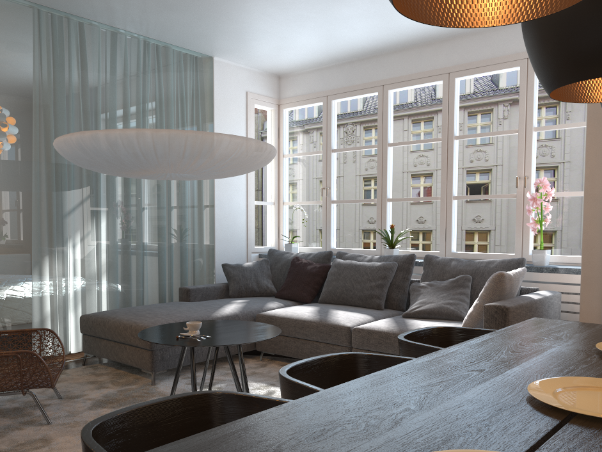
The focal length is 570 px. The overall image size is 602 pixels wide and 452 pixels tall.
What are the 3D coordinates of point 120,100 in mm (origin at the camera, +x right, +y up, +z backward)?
(-1552, 1076, -4978)

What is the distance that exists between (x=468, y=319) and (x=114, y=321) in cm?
252

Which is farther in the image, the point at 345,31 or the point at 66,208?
the point at 345,31

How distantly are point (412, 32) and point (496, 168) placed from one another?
57.3m

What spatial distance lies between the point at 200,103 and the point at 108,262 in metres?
1.82

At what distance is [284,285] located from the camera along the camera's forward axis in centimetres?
523

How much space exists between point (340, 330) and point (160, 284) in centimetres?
204

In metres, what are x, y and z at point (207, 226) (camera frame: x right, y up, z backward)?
(-0.94, -0.01, -5.69)

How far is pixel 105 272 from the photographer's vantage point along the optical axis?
4842mm

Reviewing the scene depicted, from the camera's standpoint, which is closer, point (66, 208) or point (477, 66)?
point (66, 208)

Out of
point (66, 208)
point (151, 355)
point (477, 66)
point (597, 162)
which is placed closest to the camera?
point (597, 162)

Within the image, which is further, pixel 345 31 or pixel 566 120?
pixel 566 120

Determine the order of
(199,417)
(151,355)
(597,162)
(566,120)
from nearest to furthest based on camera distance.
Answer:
(199,417), (597,162), (151,355), (566,120)

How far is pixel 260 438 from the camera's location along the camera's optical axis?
1089mm

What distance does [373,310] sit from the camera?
447 cm

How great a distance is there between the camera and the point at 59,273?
179 inches

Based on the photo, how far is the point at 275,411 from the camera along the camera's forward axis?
125 centimetres

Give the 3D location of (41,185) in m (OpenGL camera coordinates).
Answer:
(-2.01, 0.31, -4.45)

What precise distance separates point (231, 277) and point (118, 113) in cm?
176

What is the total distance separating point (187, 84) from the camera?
18.1 feet

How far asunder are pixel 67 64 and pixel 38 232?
4.45ft

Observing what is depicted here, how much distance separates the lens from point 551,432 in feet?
3.76

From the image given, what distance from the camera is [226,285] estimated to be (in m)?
5.40
